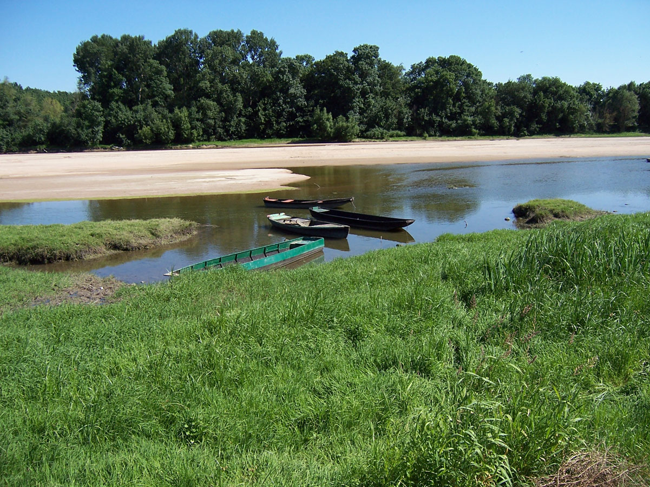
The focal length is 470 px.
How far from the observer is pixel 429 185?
34933 mm

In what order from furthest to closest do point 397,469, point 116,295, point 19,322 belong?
point 116,295, point 19,322, point 397,469

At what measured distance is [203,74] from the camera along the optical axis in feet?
252

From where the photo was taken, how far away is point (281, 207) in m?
26.5

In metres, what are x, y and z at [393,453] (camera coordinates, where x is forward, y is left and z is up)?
(3.80, -0.56, -1.71)

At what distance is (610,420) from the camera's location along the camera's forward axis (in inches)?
169

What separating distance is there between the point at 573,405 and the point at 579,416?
0.10 metres

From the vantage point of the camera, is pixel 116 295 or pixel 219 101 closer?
pixel 116 295

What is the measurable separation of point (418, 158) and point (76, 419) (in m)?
52.0

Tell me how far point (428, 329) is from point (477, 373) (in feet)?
5.04

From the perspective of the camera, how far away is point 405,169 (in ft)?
147

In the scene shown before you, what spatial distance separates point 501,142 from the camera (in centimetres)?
7030

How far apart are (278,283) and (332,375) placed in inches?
188

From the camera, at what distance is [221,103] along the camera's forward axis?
250ft

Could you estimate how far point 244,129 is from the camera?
75.8m

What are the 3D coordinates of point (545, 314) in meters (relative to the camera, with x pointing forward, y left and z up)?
(6.74, -3.18, -1.03)

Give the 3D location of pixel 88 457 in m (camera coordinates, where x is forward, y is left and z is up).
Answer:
(4.24, 2.14, -1.94)

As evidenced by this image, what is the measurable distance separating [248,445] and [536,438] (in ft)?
8.32

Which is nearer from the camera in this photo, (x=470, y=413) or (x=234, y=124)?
(x=470, y=413)

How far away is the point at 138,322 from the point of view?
7.56 m

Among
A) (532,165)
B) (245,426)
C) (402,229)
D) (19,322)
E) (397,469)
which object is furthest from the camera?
(532,165)

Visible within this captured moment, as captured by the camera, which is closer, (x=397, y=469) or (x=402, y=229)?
(x=397, y=469)

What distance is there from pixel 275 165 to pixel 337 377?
4370cm
